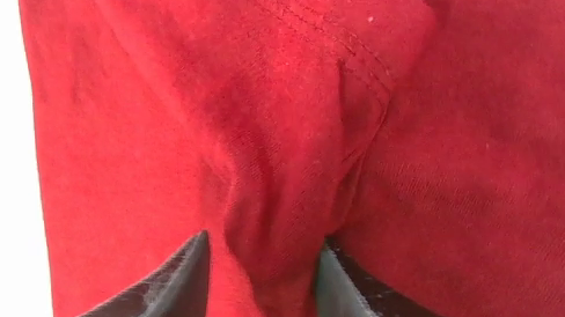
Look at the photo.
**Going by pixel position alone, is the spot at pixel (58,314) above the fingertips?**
No

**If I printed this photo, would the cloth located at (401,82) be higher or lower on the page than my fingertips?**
Higher

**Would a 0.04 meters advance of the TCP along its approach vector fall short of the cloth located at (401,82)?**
No

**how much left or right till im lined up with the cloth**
Right: 0.040 meters

